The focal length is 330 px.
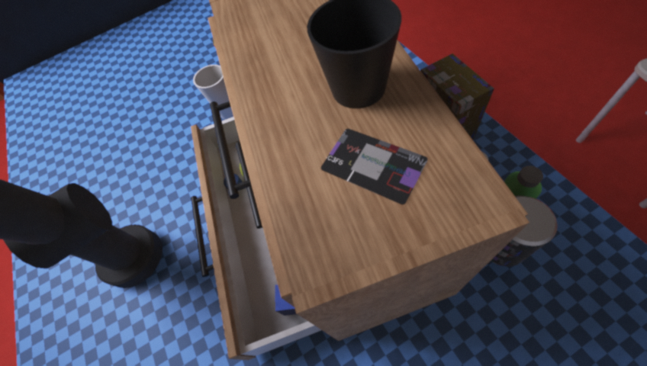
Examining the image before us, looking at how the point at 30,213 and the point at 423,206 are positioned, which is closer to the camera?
the point at 423,206

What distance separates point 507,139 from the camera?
0.634m

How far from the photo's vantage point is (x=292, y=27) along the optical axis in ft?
1.399

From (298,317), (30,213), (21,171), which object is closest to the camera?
(30,213)

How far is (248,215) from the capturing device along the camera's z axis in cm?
61.9

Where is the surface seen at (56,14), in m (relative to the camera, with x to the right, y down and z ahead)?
(-0.765, -0.483, 0.940)

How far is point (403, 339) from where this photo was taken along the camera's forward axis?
0.494 metres

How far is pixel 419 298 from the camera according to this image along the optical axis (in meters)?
0.412

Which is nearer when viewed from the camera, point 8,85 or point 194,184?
point 194,184

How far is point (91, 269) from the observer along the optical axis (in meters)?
0.631

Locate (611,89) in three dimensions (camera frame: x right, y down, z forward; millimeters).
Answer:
(1506, -489, 1719)

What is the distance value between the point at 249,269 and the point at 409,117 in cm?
38.6

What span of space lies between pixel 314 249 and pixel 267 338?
24.6 cm

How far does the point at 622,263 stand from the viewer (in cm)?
50.0

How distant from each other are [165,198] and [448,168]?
592 mm

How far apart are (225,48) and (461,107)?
353mm

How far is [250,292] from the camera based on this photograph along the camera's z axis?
1.797 feet

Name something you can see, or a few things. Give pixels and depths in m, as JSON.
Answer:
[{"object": "card", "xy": [375, 165], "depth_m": 0.305}, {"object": "cup", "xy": [353, 33], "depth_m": 0.335}]
